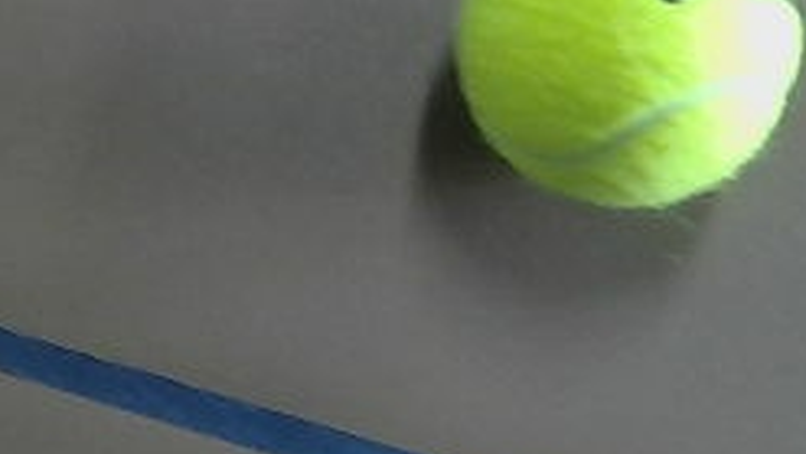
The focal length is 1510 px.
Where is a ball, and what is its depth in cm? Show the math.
Pixel: (631, 21)
Edges: (458, 39), (801, 39)
Apparent span = 801 - 458 = 343 px
Physical span ≈ 6.6 cm
Depth = focal length * physical span / apparent span = 1510 * 6.6 / 343 = 29.1 cm
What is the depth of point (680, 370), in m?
0.342
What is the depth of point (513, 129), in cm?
30.3
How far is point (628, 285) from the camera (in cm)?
34.4
